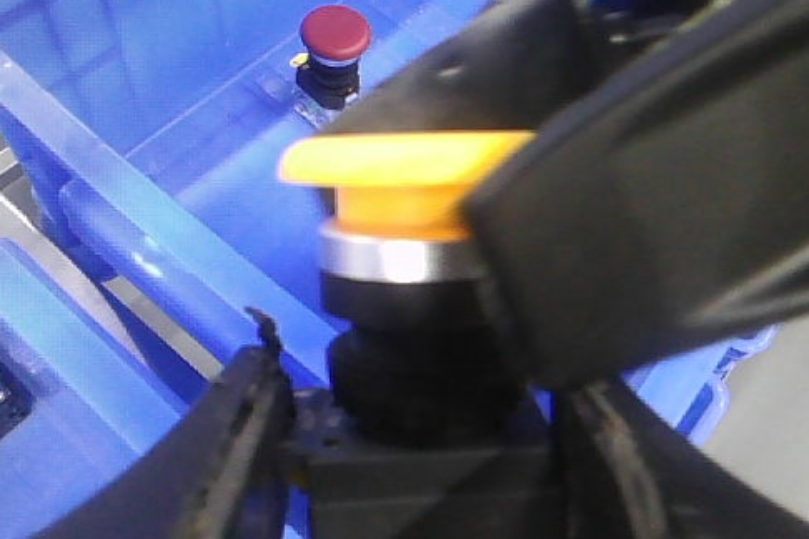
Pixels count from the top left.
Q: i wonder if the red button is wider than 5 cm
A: no
